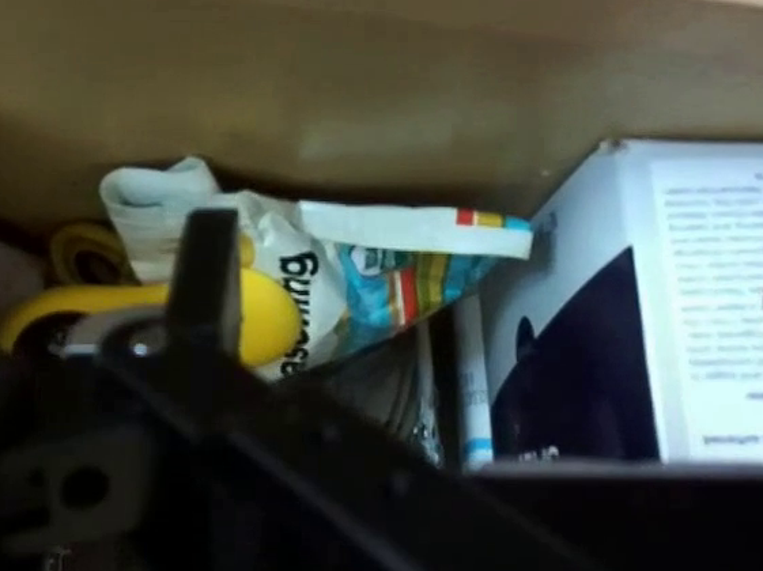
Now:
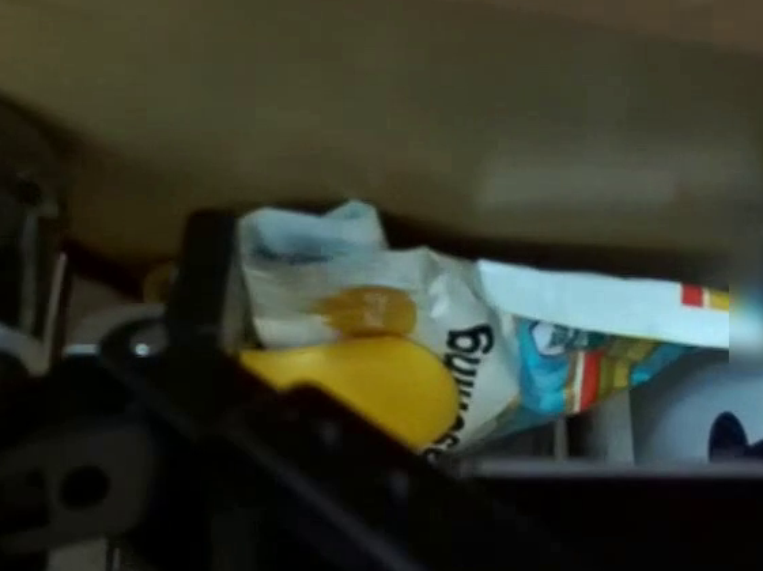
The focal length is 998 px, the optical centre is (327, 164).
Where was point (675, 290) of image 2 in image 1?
[451, 213]
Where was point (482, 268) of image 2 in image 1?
[301, 206]
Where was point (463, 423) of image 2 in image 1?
[307, 337]
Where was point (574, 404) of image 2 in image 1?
[400, 317]
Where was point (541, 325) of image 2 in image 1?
[357, 249]
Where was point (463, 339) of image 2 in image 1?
[292, 264]
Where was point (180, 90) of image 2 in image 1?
[26, 69]
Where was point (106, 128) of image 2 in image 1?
out of view
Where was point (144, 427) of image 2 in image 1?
on the gripper
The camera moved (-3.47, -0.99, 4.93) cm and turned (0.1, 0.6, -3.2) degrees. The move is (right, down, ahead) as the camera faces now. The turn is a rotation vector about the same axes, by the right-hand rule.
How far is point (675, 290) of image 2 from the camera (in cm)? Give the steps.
Same point in image 1: (451, 213)
Lens distortion: small
With the camera's turn undone = (451, 213) rotated by (-0.1, -0.6, 3.2) degrees = (437, 221)
Disparity in x = 437 - 675 = -238 px
Pixels from centre = 437 - 327 = 110 px
Depth = (focal length * move right - pixels from centre * move ahead) / disparity = (998 * (-3.47) - 110 * 4.93) / (-238) = (-3463.06 - 542.3) / (-238) = -4005.36 / (-238) = 16.8 cm
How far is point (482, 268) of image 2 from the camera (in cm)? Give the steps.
Same point in image 1: (301, 206)
Lens distortion: small
With the camera's turn undone = (301, 206) rotated by (-0.1, -0.6, 3.2) degrees = (288, 206)
Disparity in x = 288 - 482 = -194 px
Pixels from centre = 288 - 327 = -39 px
Depth = (focal length * move right - pixels from centre * move ahead) / disparity = (998 * (-3.47) - (-39) * 4.93) / (-194) = (-3463.06 - (-192.27)) / (-194) = -3270.79 / (-194) = 16.9 cm
